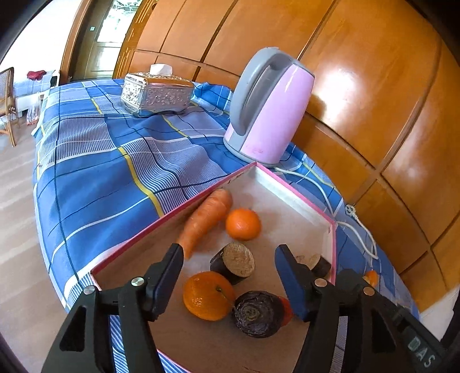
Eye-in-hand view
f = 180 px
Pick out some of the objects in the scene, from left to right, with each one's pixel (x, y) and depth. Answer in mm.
1. silver tissue box: [143, 94]; 308 mm
2. orange fruit: [208, 295]; 108 mm
3. orange carrot: [215, 208]; 181 mm
4. cut eggplant piece: [235, 261]; 143 mm
5. orange fruit: [242, 224]; 174 mm
6. cut eggplant piece: [259, 314]; 112 mm
7. pink electric kettle: [270, 98]; 279 mm
8. red tomato: [288, 313]; 126 mm
9. cut eggplant piece: [320, 266]; 181 mm
10. white power cord: [350, 210]; 440 mm

